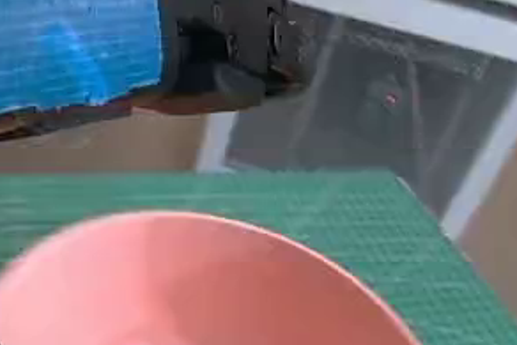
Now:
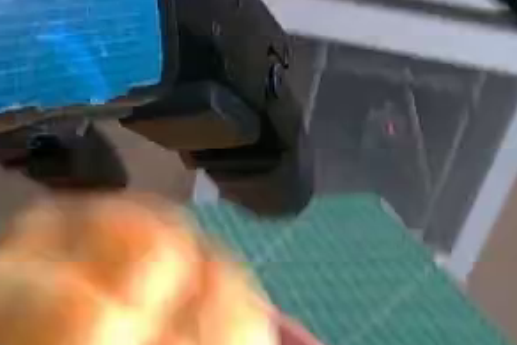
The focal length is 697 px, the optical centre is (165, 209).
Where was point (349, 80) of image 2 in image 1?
[361, 54]
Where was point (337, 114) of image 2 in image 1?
[346, 85]
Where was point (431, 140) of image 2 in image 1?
[431, 116]
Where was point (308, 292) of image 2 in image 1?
[340, 253]
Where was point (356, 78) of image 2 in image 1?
[368, 53]
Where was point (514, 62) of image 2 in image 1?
out of view
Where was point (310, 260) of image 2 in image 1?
[341, 226]
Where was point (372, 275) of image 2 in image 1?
[392, 241]
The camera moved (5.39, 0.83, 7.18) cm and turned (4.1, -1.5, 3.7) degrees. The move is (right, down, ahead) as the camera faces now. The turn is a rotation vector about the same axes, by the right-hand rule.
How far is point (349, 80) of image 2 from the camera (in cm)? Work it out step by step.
Same point in image 1: (361, 54)
Lens distortion: small
Corrected for the turn = (361, 54) rotated by (-4.1, 1.5, -3.7) degrees = (369, 92)
Parallax in x = 369 - 349 = 20 px
Pixels from centre = 369 - 165 = 204 px
Depth = (focal length × move right - pixels from centre × move ahead) / parallax = (697 × 5.39 - 204 × 7.18) / 20 = (3756.83 - 1464.72) / 20 = 2292.11 / 20 = 114.6 cm
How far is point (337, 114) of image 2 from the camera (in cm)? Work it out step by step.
Same point in image 1: (346, 85)
Lens distortion: small
Corrected for the turn = (346, 85) rotated by (-4.1, 1.5, -3.7) degrees = (357, 123)
Parallax in x = 357 - 337 = 20 px
Pixels from centre = 357 - 165 = 192 px
Depth = (focal length × move right - pixels from centre × move ahead) / parallax = (697 × 5.39 - 192 × 7.18) / 20 = (3756.83 - 1378.56) / 20 = 2378.27 / 20 = 118.9 cm
